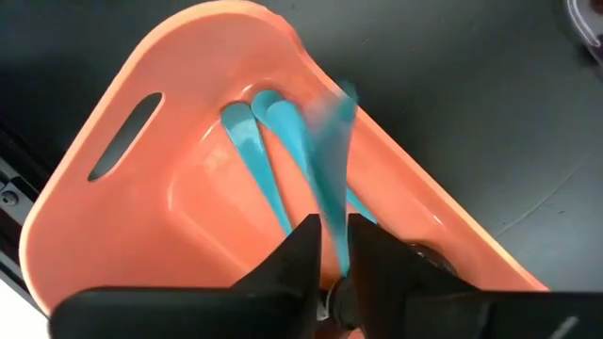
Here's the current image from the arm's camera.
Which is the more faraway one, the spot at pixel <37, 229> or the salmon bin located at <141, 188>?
the salmon bin located at <141, 188>

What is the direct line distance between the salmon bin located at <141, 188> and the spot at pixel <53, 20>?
4.2 inches

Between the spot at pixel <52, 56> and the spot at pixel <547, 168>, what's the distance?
11.4 inches

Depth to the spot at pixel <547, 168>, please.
6.6 inches

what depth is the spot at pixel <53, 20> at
6.6 inches

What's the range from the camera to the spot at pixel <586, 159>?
6.5 inches

